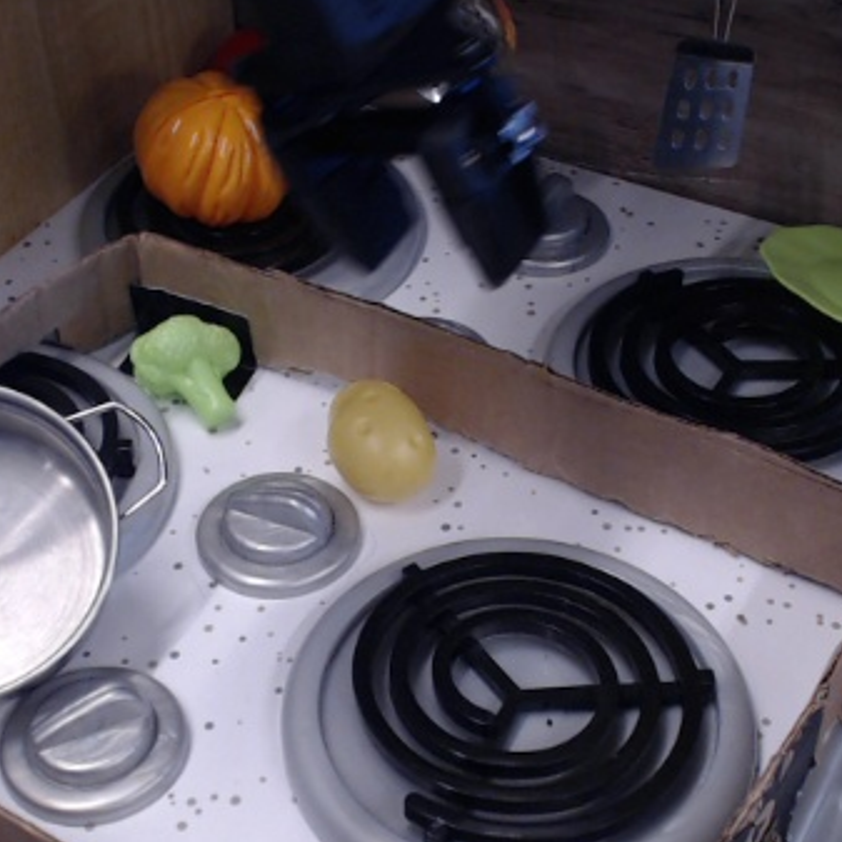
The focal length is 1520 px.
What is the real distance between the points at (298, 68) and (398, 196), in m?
0.068
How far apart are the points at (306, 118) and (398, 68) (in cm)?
5.6
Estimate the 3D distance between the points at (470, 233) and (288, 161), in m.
0.063
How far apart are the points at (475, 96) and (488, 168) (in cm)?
2.0
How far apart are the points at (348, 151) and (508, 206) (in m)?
0.050
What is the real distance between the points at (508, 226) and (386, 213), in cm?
5.7
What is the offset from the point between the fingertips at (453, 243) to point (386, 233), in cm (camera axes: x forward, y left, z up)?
1.6, 2.0, 0.6
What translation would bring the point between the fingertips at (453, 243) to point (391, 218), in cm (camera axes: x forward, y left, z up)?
1.6, 1.8, 1.1
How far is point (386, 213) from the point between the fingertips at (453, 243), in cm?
2.7
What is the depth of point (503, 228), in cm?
40.5
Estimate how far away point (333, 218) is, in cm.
43.7
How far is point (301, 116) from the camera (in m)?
0.427
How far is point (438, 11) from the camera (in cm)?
39.0
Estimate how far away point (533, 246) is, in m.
0.414
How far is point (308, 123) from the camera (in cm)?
42.4
